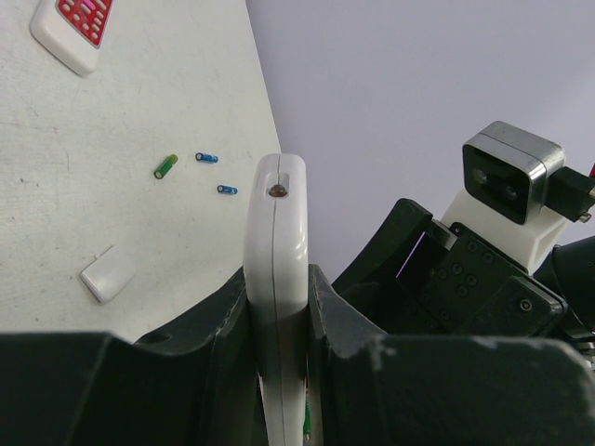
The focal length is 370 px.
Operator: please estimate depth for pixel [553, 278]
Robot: about 224 mm
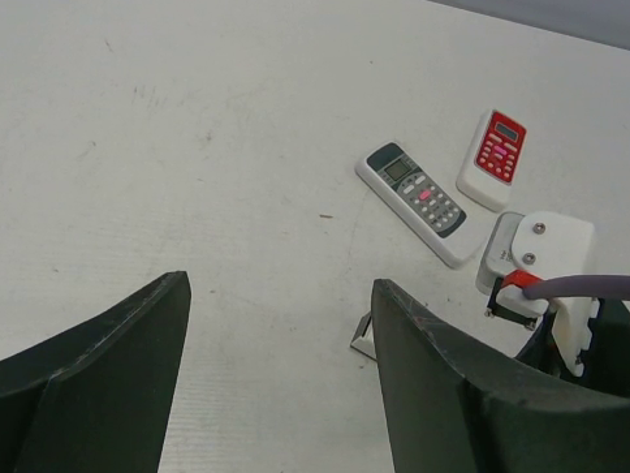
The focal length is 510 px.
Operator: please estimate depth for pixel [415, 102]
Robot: about 556 mm
